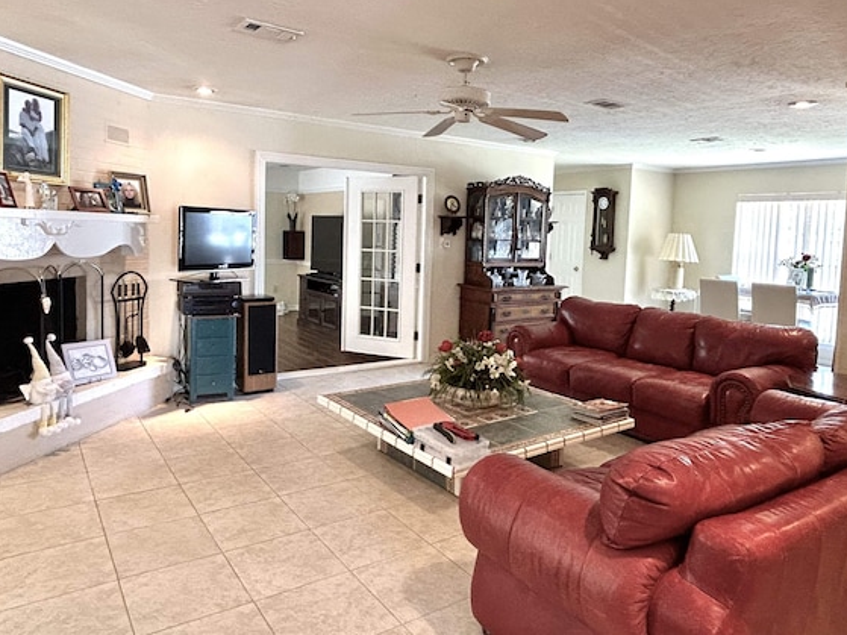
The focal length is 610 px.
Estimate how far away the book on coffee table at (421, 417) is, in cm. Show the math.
Edges: (381, 411), (453, 420)
True size ~ 36.9 cm
Size in the image = sqrt((453 - 381)**2 + (420 - 411)**2) = 73 px
Depth = focal length * true size / size in the image = 610 * 36.9 / 73 = 308.3 cm
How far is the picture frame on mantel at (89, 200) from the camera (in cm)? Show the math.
Edges: (68, 187), (109, 210)
True size ~ 31.4 cm
Size in the image = sqrt((109 - 68)**2 + (210 - 187)**2) = 47 px
Depth = focal length * true size / size in the image = 610 * 31.4 / 47 = 407.5 cm
